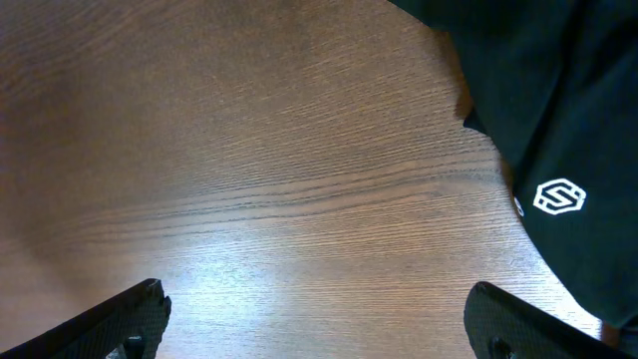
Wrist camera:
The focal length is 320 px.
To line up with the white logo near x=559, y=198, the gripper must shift right.
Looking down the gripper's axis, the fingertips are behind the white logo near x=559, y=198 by 8cm.
